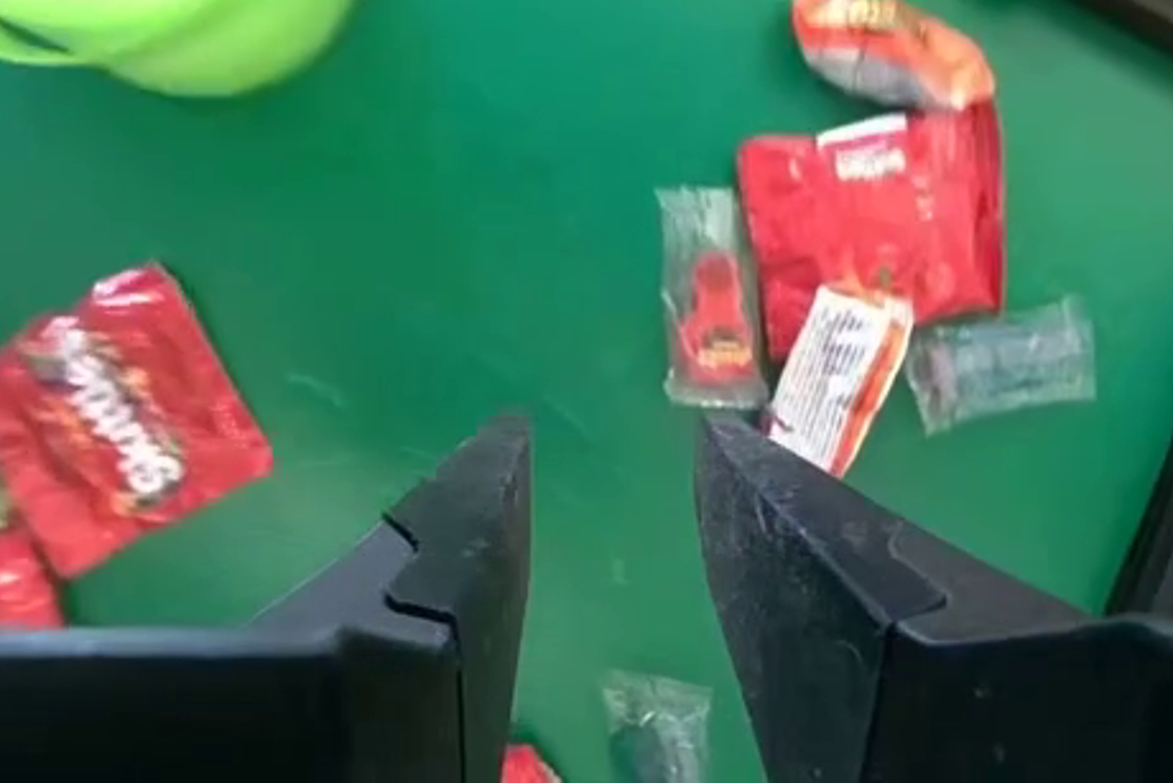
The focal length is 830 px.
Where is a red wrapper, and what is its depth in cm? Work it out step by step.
Location: (108, 414)
Opposite edges: (4, 479), (216, 357)
Span in pixels = √((216 − 4)² + (479 − 357)²) = 245 px
Actual span ≈ 7.5 cm
Distance from the camera = focal length × actual span / span in pixels = 830 × 7.5 / 245 = 25.4 cm
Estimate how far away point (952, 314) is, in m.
0.304
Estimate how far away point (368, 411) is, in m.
0.283
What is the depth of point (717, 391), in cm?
29.2
